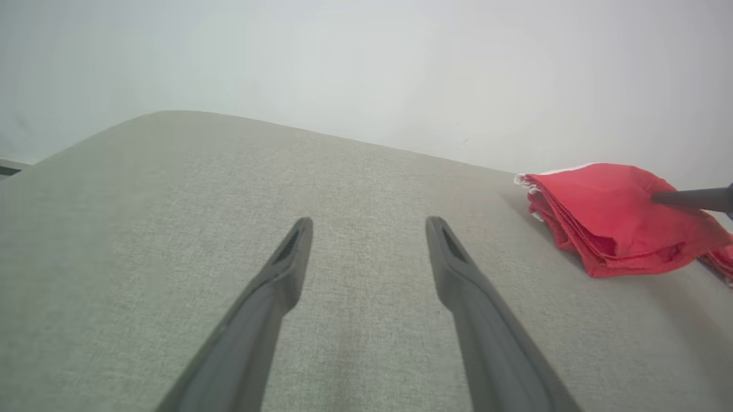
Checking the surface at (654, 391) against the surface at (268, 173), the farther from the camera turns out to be the surface at (268, 173).
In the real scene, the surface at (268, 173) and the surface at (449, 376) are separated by 27 centimeters, point to point.
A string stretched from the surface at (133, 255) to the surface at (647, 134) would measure 101 centimeters.
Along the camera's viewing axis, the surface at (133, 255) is 20 centimeters out.
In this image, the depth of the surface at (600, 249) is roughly 28 centimeters.
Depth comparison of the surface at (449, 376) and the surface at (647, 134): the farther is the surface at (647, 134).
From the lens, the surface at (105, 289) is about 18 centimeters away.
